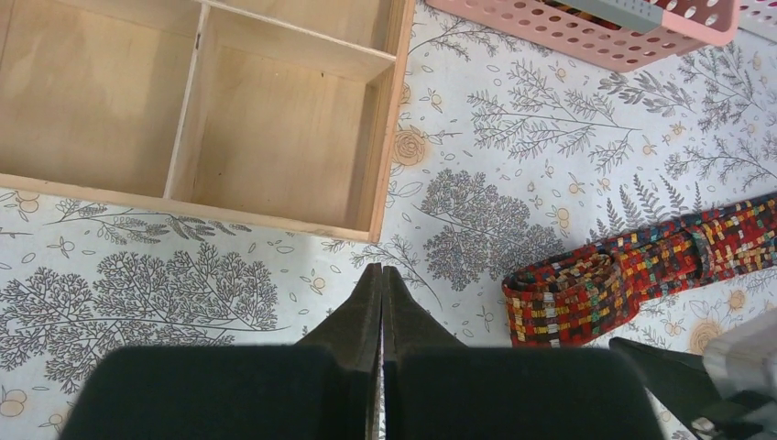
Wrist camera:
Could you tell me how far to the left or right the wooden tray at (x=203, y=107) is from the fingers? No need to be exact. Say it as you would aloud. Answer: left: four inches
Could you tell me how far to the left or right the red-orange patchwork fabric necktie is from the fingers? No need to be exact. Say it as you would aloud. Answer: right: five inches
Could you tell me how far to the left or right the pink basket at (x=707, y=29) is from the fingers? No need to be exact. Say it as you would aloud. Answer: right: eight inches
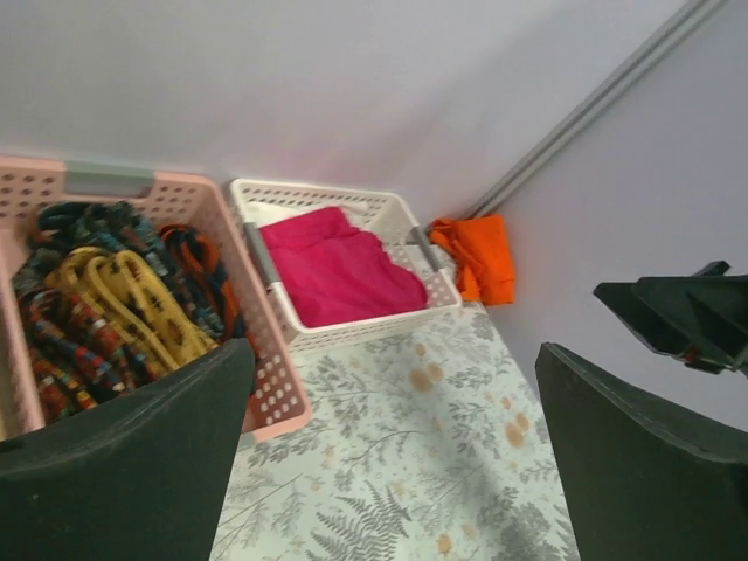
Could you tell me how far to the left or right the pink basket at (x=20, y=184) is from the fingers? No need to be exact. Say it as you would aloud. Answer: left: thirteen inches
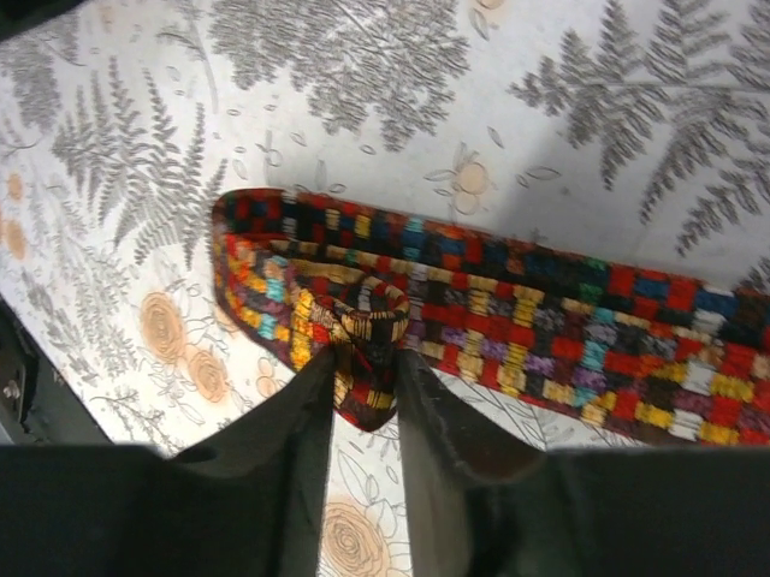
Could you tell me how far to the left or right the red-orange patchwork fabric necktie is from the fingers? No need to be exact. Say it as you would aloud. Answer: right: three inches
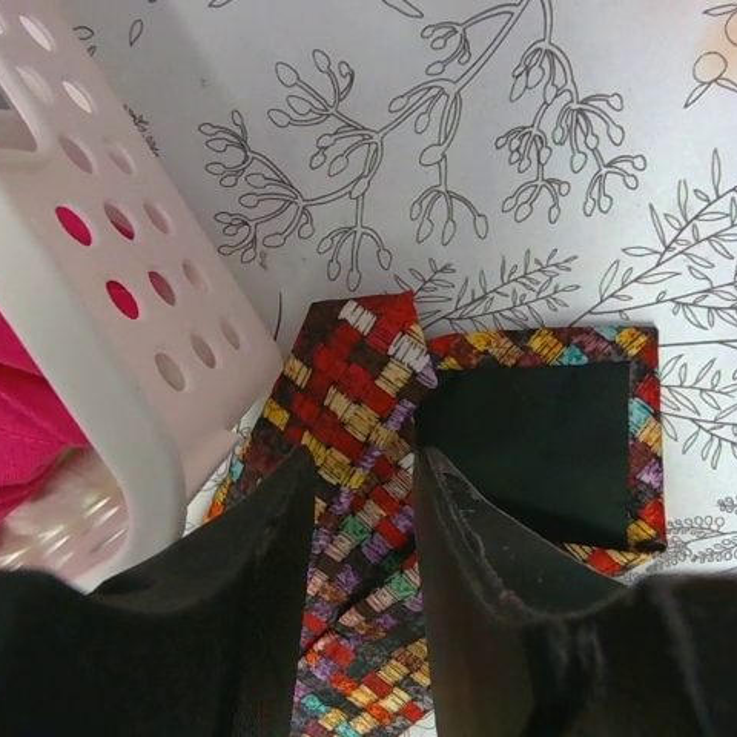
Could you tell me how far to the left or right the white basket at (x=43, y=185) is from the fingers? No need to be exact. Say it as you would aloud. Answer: left: two inches
